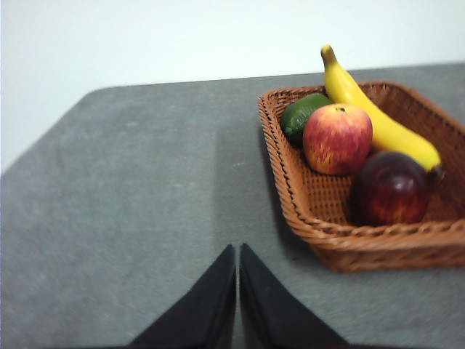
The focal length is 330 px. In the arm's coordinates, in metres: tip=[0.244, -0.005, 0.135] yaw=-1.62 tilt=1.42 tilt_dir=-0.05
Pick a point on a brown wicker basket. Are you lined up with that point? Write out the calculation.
Brown wicker basket: at (305, 211)
Spot straight below the gripper: below the picture
Offset right in the picture ~ 0.045 m
Offset up in the picture ~ 0.097 m
Picture right, in the arm's axes = (cos(yaw), sin(yaw)) = (cos(-1.62), sin(-1.62)) = (-0.049, -0.999)
Picture up, in the arm's axes = (-sin(yaw), cos(yaw)) = (0.999, -0.049)
Move = offset right * picture right + offset up * picture up = 0.045 * (-0.049, -0.999) + 0.097 * (0.999, -0.049) = (0.095, -0.050) m
Target = tip + move = (0.244, -0.005) + (0.095, -0.050) = (0.339, -0.055) m
Length of the move = sqrt(0.095**2 + (-0.050)**2) = 0.107 m
Lined up (within 0.02 m)? 0.107 >= 0.02, so no
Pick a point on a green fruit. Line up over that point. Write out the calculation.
Green fruit: at (299, 115)
Spot straight below the gripper: below the picture
Offset right in the picture ~ 0.070 m
Offset up in the picture ~ 0.273 m
Picture right, in the arm's axes = (cos(yaw), sin(yaw)) = (cos(-1.62), sin(-1.62)) = (-0.049, -0.999)
Picture up, in the arm's axes = (-sin(yaw), cos(yaw)) = (0.999, -0.049)
Move = offset right * picture right + offset up * picture up = 0.070 * (-0.049, -0.999) + 0.273 * (0.999, -0.049) = (0.269, -0.083) m
Target = tip + move = (0.244, -0.005) + (0.269, -0.083) = (0.513, -0.088) m
Length of the move = sqrt(0.269**2 + (-0.083)**2) = 0.282 m
Lined up before the move (within 0.02 m)? 0.282 >= 0.02, so no
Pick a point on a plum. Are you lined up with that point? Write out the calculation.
Plum: at (391, 189)
Spot straight below the gripper: below the picture
Offset right in the picture ~ 0.112 m
Offset up in the picture ~ 0.117 m
Picture right, in the arm's axes = (cos(yaw), sin(yaw)) = (cos(-1.62), sin(-1.62)) = (-0.049, -0.999)
Picture up, in the arm's axes = (-sin(yaw), cos(yaw)) = (0.999, -0.049)
Move = offset right * picture right + offset up * picture up = 0.112 * (-0.049, -0.999) + 0.117 * (0.999, -0.049) = (0.111, -0.118) m
Target = tip + move = (0.244, -0.005) + (0.111, -0.118) = (0.355, -0.123) m
Length of the move = sqrt(0.111**2 + (-0.118)**2) = 0.162 m
Lined up (within 0.02 m)? 0.162 >= 0.02, so no
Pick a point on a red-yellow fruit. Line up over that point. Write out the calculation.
Red-yellow fruit: at (338, 139)
Spot straight below the gripper: below the picture
Offset right in the picture ~ 0.094 m
Offset up in the picture ~ 0.200 m
Picture right, in the arm's axes = (cos(yaw), sin(yaw)) = (cos(-1.62), sin(-1.62)) = (-0.049, -0.999)
Picture up, in the arm's axes = (-sin(yaw), cos(yaw)) = (0.999, -0.049)
Move = offset right * picture right + offset up * picture up = 0.094 * (-0.049, -0.999) + 0.200 * (0.999, -0.049) = (0.195, -0.104) m
Target = tip + move = (0.244, -0.005) + (0.195, -0.104) = (0.439, -0.109) m
Length of the move = sqrt(0.195**2 + (-0.104)**2) = 0.221 m
Lined up before the move (within 0.02 m)? 0.221 >= 0.02, so no
